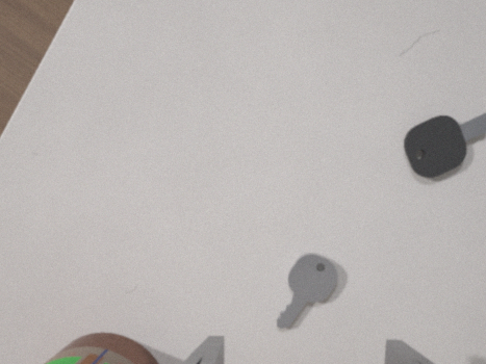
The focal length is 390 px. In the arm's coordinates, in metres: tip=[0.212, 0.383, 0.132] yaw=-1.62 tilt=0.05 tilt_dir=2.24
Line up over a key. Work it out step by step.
Key: at (307, 285)
Where the gripper would land: (297, 280)
Offset right in the picture ≈ 0.004 m
Offset up in the picture ≈ -0.002 m
Picture right, in the arm's axes = (cos(yaw), sin(yaw)) = (cos(-1.62), sin(-1.62)) = (-0.049, -0.999)
Picture up, in the arm's axes = (-sin(yaw), cos(yaw)) = (0.999, -0.049)
Move = offset right * picture right + offset up * picture up = 0.004 * (-0.049, -0.999) + (-0.002) * (0.999, -0.049) = (-0.002, -0.004) m
Target = tip + move = (0.212, 0.383) + (-0.002, -0.004) = (0.210, 0.379) m
Distance to move = sqrt((-0.002)^2 + (-0.004)^2) = 0.004 m
Lined up before moving (within 0.02 m)? 0.004 < 0.02, so yes
